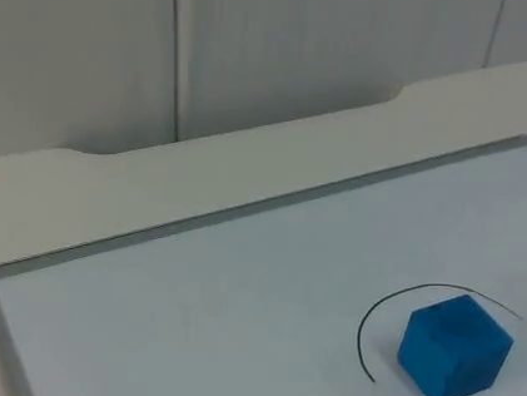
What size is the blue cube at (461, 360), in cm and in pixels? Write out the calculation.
Actual span ≈ 7.7 cm
Endpoints: (413, 312), (488, 387)
Apparent span = √((488 − 413)² + (387 − 312)²) = 106 px
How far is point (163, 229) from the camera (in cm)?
66.3
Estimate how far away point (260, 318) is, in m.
0.588
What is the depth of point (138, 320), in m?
0.581
